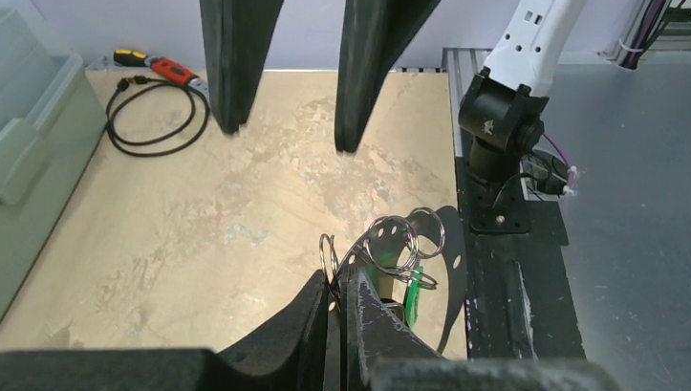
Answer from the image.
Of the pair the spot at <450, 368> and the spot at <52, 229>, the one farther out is the spot at <52, 229>.
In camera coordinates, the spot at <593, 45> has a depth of 687 mm.
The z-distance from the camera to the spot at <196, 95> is 715 mm.
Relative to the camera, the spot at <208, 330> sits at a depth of 444 mm.
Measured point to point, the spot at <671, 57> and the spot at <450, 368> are 883 mm apart.
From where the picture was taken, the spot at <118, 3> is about 748 mm away.
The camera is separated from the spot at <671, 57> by 677 mm.
